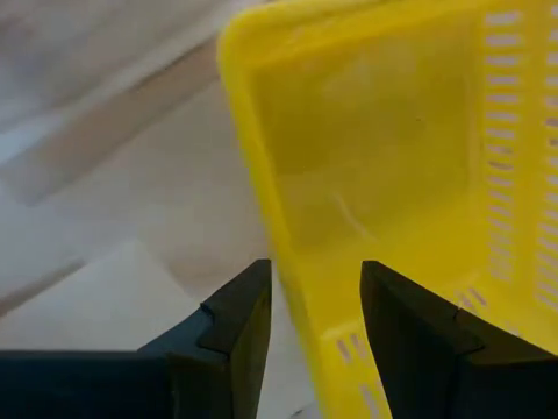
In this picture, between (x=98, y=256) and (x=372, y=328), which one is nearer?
(x=372, y=328)

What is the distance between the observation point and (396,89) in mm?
149

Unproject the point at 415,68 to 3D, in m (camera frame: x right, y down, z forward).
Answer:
(0.054, -0.056, 0.147)

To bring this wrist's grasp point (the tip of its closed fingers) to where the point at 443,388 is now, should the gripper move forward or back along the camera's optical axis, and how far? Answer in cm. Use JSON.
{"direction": "back", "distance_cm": 4.7}

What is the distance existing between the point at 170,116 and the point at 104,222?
0.051 metres

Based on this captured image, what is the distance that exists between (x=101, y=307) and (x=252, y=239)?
0.238 feet

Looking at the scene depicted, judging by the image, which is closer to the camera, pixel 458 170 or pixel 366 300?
pixel 366 300

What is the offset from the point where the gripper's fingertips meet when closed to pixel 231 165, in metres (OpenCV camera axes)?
(-0.032, -0.038, 0.045)

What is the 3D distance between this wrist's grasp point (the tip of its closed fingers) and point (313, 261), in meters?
0.063

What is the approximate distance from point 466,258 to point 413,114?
0.084 meters

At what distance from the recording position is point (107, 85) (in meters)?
0.132

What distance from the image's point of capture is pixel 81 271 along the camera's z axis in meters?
0.157

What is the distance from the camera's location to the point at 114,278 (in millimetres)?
162

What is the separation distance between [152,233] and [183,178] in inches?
1.07

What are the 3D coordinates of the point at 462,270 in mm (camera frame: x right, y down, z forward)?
(95, 32, 192)

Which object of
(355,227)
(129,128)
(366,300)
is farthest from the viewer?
(355,227)

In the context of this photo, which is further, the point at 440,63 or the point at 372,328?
the point at 440,63

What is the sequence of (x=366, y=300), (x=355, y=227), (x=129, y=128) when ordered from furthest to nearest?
(x=355, y=227) → (x=129, y=128) → (x=366, y=300)

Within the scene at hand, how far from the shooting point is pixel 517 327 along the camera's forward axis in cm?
16.6

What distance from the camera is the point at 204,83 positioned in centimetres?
13.9

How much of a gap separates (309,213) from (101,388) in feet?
0.432

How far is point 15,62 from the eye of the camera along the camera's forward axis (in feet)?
0.407

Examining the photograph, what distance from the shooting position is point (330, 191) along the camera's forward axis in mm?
160

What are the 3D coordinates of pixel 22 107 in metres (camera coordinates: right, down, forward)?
(-0.087, -0.035, 0.129)

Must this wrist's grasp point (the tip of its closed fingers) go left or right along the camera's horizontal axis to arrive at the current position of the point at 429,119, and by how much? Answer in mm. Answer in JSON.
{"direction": "right", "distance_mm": 51}

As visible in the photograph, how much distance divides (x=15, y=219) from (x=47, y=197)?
0.015m

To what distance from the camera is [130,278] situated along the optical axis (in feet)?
0.537
